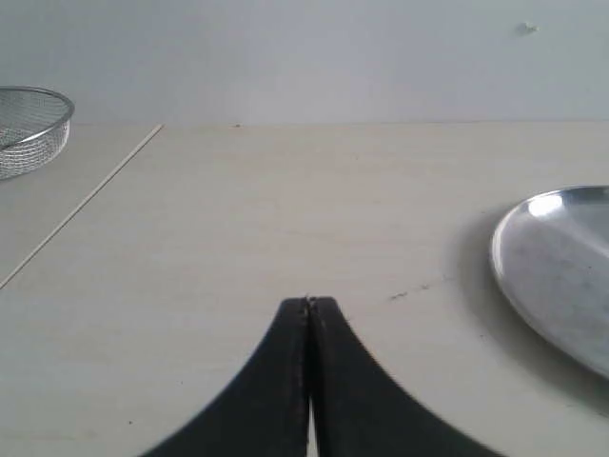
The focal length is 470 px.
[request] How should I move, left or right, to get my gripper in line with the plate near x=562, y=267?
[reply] Right.
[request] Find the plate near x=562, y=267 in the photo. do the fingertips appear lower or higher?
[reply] Lower.
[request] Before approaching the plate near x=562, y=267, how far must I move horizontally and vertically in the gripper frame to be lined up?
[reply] 216 mm to the right; 114 mm down.
